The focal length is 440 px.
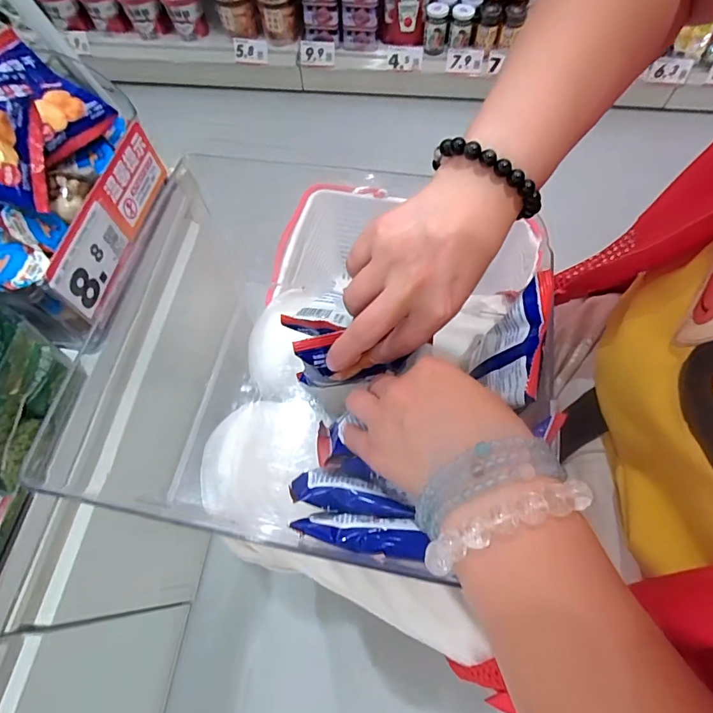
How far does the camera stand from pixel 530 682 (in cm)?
16.7

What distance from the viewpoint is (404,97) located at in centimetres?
122.8

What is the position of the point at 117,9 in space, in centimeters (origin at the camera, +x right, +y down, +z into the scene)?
(-60.6, -87.8, 111.2)

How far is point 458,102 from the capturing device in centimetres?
124.6

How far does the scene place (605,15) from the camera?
9.22 inches

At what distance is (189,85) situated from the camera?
4.079 ft

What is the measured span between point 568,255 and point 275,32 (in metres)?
0.993

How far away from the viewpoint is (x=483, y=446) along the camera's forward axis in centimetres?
18.6

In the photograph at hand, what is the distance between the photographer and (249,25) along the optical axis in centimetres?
114.0

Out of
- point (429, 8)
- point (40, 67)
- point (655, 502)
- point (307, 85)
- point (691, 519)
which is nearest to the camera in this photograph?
point (691, 519)

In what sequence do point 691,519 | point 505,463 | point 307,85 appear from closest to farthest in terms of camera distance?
point 505,463, point 691,519, point 307,85

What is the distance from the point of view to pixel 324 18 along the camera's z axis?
3.602 feet

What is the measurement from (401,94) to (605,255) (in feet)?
3.448

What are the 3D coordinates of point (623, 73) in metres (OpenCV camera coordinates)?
(0.155, -0.164, 0.255)

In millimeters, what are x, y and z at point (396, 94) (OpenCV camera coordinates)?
(111, -728, 1221)

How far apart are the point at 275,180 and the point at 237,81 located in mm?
275

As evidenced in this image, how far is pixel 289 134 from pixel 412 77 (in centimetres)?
37.6

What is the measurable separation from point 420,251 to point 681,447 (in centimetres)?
15.8

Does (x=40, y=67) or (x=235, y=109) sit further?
(x=235, y=109)

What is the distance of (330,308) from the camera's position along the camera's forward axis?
320 millimetres

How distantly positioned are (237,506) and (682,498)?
28.6 centimetres

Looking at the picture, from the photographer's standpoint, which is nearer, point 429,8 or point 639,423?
point 639,423

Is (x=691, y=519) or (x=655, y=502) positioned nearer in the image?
(x=691, y=519)
